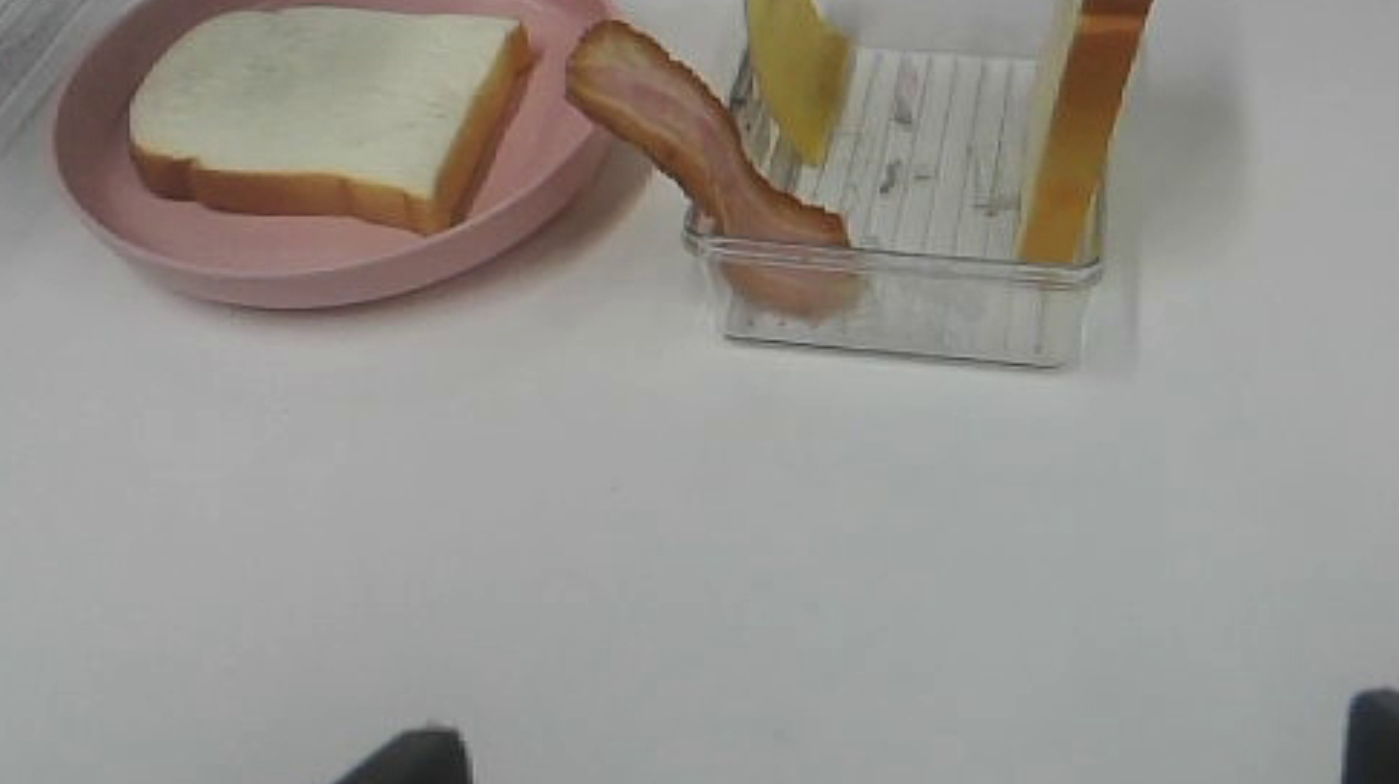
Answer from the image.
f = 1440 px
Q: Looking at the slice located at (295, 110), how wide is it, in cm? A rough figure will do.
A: 13 centimetres
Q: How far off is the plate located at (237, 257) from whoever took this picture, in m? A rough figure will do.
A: 0.51 metres
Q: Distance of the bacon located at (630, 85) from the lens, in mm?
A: 448 millimetres
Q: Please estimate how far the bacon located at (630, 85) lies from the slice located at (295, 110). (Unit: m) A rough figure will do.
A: 0.15 metres
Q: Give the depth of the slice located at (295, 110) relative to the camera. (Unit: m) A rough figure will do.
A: 0.52 metres
